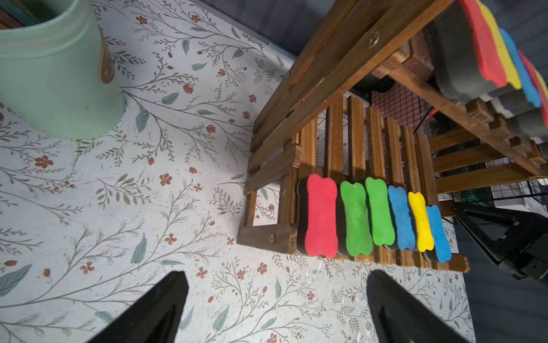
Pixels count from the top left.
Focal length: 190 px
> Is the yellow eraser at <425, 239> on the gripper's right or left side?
To center on the yellow eraser at <425, 239>, the arm must translate right.
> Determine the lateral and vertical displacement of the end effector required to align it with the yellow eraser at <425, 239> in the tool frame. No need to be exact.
To center the yellow eraser at <425, 239> on the tool axis, the gripper moves 19 cm right and 9 cm down.
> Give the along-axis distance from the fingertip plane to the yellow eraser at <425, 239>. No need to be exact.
Only counting the approach direction, the yellow eraser at <425, 239> is forward of the fingertip plane by 12 cm.
